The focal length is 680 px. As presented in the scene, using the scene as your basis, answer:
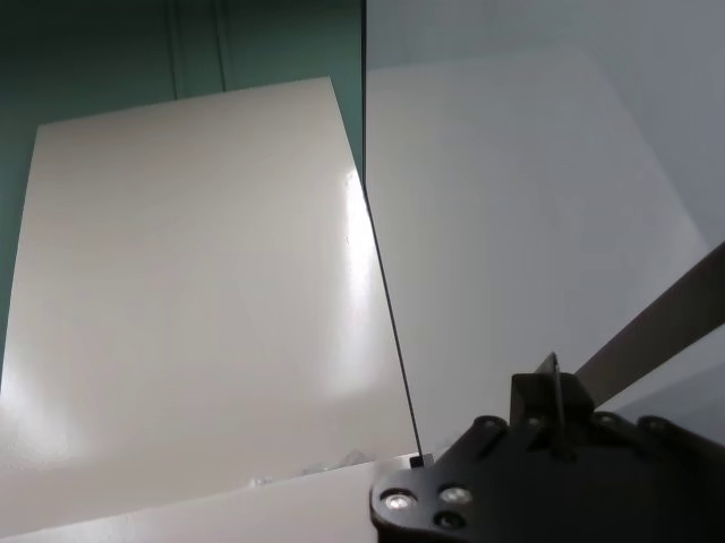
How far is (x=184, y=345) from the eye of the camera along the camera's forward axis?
1.431 m

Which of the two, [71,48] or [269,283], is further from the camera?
[71,48]

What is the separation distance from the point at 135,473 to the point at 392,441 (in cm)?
48.0

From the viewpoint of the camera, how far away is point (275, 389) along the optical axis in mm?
1364

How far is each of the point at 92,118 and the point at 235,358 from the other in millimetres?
861

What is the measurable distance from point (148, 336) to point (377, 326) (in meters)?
0.482

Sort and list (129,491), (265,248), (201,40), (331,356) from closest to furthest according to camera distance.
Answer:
(129,491) < (331,356) < (265,248) < (201,40)

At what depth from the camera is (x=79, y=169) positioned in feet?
5.680

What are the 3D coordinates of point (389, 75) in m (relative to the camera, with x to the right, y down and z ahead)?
(0.014, -0.179, 0.597)

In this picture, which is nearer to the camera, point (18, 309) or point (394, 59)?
point (394, 59)

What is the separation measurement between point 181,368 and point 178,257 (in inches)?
11.30

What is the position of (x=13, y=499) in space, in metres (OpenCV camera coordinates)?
(-0.657, 0.400, 1.262)

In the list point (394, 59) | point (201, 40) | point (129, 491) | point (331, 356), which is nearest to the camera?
point (394, 59)

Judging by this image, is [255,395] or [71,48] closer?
[255,395]

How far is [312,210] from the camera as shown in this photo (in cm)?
162.1

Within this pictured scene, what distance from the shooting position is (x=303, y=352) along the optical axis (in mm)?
1407

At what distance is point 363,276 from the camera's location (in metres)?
1.506

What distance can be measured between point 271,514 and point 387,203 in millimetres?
585

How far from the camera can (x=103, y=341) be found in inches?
56.97

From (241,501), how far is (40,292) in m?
0.744

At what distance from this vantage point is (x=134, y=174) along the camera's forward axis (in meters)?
1.713

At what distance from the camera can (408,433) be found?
1296 mm

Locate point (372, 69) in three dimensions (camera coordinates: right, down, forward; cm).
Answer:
(-0.1, -21.5, 69.9)
